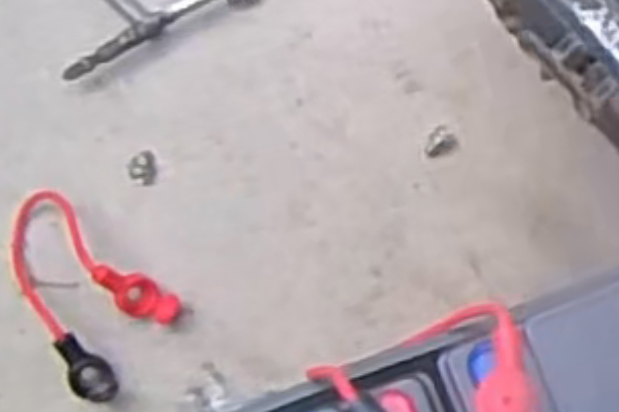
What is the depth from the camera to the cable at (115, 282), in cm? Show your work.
Opposite edges: (28, 195), (174, 324)
Physical size across the view ≈ 8.0 cm
Size in pixels = √((174 − 28)² + (324 − 195)²) = 195 px
Focal length ≈ 1320 px
Depth = focal length × physical size / size in pixels = 1320 × 8.0 / 195 = 54.2 cm
